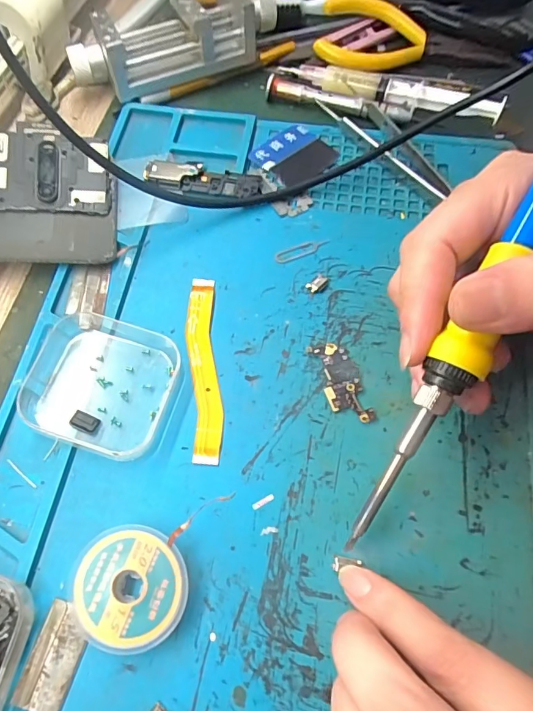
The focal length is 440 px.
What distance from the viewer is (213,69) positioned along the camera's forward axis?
31.2cm

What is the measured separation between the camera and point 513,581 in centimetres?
18.1

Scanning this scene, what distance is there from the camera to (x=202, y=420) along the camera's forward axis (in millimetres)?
206

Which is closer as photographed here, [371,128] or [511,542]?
[511,542]

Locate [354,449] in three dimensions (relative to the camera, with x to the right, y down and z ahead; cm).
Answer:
(3.9, 4.4, 20.5)

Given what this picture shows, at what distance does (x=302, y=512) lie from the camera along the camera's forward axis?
7.41 inches

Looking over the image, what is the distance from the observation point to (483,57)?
0.339 metres

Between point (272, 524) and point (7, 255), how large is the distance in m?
0.194

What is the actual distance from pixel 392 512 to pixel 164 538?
0.320 ft

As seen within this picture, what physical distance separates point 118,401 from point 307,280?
0.391ft

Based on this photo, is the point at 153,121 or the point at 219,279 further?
the point at 153,121

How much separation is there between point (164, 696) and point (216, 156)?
286mm

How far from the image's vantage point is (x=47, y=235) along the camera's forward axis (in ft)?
0.783

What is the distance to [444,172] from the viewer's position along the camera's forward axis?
0.296m

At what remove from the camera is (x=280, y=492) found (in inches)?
7.55

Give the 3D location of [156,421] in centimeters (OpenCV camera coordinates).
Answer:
(-5.3, 3.2, 20.2)

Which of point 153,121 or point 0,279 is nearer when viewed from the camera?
point 0,279

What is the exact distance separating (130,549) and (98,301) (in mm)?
132

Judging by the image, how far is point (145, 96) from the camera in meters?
0.305

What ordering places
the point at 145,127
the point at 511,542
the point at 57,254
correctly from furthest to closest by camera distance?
the point at 145,127
the point at 57,254
the point at 511,542

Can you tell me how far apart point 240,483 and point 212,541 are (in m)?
0.028

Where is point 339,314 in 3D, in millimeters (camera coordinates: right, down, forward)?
(36, -19, 239)

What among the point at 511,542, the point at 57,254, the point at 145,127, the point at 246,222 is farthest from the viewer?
the point at 145,127
